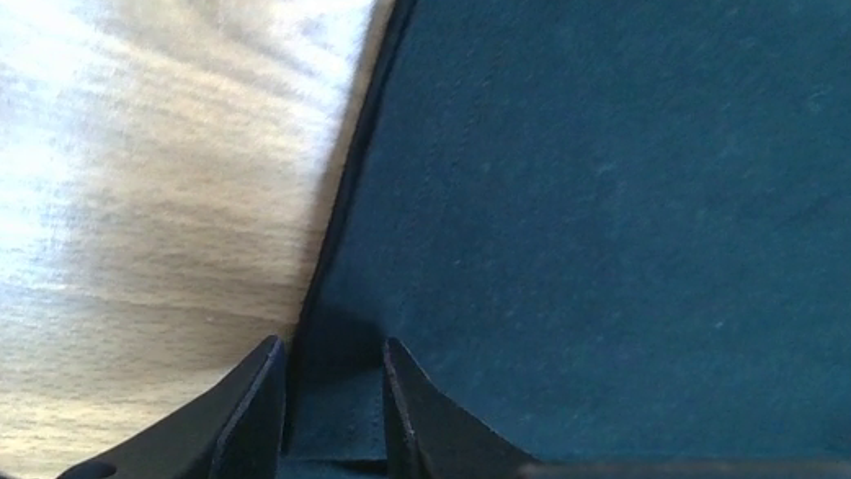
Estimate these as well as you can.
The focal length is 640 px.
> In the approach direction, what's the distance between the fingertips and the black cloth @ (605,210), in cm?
3.1
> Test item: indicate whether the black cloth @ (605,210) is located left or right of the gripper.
right
